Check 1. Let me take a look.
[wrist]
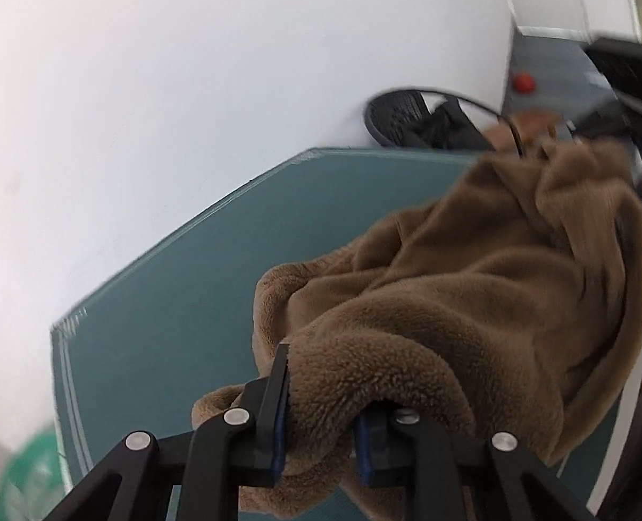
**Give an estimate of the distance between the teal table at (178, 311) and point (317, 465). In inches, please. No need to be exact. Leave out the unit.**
16

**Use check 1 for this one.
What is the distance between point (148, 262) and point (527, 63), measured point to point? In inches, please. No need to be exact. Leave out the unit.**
117

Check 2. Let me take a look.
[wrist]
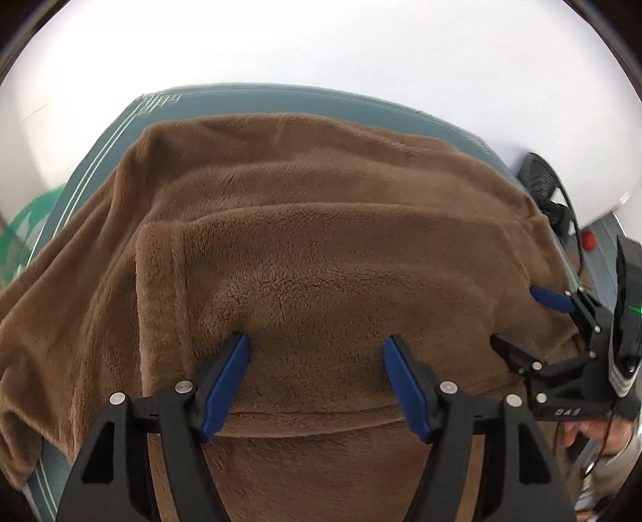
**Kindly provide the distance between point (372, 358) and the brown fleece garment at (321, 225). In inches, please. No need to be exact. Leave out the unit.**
3

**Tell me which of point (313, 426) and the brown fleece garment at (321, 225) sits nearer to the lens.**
point (313, 426)

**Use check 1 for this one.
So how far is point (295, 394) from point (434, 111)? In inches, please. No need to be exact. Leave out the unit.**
46

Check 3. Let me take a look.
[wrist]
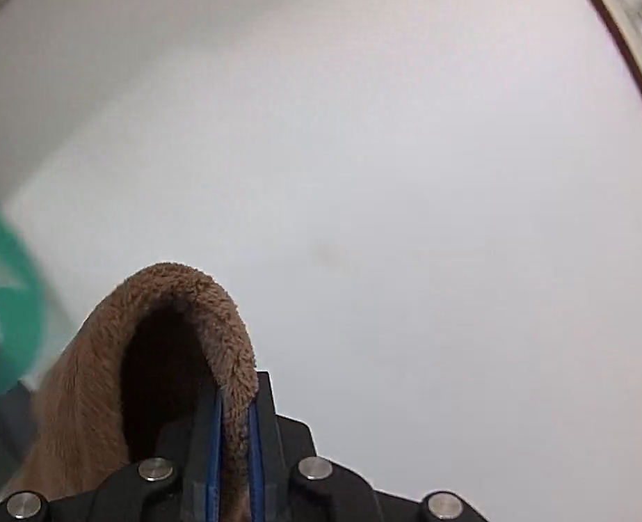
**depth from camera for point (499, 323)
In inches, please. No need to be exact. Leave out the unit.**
32

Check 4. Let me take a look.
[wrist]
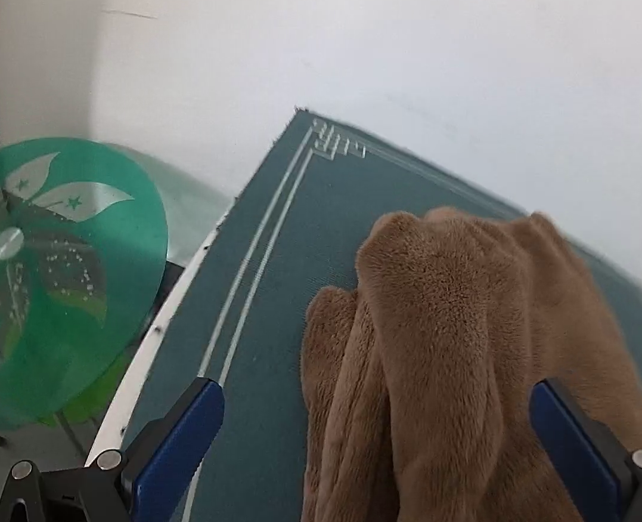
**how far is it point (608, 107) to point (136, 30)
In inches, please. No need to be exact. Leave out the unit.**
27

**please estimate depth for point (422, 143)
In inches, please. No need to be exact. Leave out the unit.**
19

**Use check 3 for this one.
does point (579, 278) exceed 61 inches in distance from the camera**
No.

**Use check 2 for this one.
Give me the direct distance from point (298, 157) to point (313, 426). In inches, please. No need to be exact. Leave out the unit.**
7

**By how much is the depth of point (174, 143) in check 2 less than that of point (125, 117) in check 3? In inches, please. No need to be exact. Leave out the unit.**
20

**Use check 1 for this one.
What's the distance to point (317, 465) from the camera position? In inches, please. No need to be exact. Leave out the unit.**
3

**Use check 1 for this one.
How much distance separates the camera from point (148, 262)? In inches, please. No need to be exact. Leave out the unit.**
24

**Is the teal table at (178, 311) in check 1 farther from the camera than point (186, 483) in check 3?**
Yes.

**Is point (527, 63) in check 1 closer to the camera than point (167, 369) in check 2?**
No.

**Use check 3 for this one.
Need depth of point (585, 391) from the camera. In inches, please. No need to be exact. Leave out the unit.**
34

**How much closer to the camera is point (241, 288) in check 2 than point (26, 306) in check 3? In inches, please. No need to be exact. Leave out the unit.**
19

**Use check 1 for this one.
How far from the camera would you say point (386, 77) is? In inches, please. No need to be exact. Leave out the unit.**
39

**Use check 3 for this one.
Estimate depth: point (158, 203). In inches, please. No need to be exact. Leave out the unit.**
28

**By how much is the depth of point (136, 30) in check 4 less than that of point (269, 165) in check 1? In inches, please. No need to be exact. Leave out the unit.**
16

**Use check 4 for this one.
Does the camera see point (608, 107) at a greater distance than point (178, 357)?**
Yes.

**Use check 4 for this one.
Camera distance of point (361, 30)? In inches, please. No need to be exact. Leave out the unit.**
15

